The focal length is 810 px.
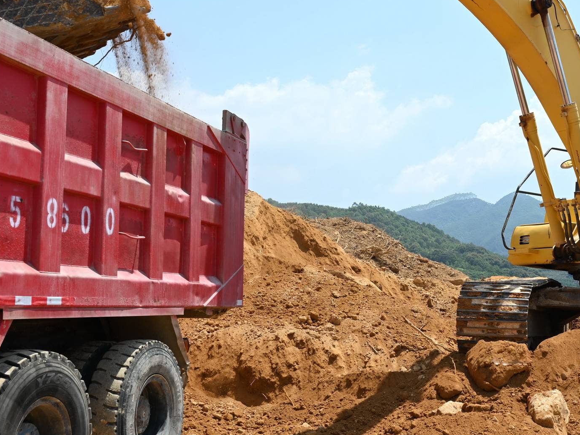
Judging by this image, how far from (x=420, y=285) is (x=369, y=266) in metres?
1.67

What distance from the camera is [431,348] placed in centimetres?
1219

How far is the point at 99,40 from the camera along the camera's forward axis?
21.5ft

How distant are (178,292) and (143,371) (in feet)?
2.49

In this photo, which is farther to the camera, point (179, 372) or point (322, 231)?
point (322, 231)

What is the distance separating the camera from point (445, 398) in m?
7.46

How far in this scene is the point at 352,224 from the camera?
24.0 m

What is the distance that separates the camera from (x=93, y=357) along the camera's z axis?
598 cm

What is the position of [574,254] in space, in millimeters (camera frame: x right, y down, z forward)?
(3327, 441, 9100)

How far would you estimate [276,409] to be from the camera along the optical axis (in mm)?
9037

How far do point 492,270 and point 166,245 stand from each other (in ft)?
116

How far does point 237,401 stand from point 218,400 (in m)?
0.29

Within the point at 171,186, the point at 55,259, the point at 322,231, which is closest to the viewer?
the point at 55,259

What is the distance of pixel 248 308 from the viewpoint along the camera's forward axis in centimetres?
1254

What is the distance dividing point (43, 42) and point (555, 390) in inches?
206

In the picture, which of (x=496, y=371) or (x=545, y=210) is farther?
(x=545, y=210)

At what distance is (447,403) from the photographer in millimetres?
7245

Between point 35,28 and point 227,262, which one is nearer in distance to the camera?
point 35,28

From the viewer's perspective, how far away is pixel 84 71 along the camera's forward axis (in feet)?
17.6

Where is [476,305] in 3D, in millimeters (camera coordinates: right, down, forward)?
(2179, 1034, 9239)

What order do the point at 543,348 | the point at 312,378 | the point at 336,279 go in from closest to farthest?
the point at 543,348
the point at 312,378
the point at 336,279

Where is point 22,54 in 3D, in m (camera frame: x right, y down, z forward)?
(-1.48, -0.92, 4.81)

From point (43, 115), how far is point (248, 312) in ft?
25.3
